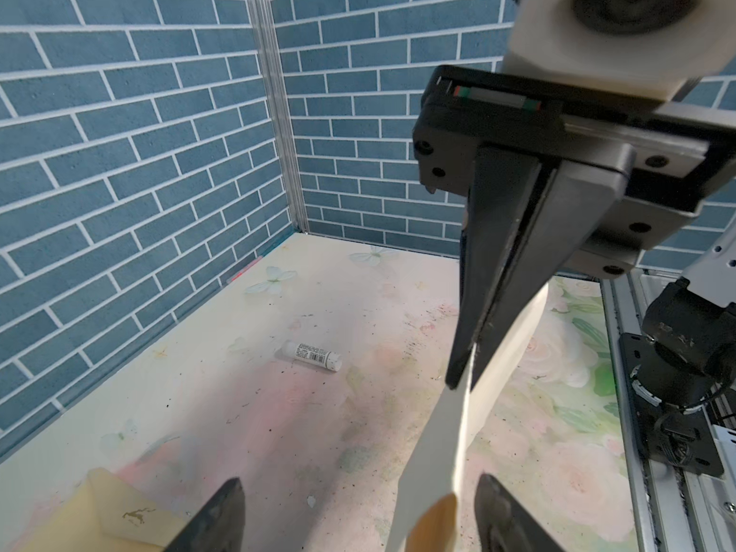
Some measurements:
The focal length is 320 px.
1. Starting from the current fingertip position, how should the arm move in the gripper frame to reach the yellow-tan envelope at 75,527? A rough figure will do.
12 inches left; 11 inches down; 6 inches forward
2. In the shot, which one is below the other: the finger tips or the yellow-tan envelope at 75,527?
the yellow-tan envelope at 75,527
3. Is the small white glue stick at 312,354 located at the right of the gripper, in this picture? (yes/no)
no
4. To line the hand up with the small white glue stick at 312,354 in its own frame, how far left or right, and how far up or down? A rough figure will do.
2 inches left; 8 inches down
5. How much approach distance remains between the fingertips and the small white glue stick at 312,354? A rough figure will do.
about 14 inches
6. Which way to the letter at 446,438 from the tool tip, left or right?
right
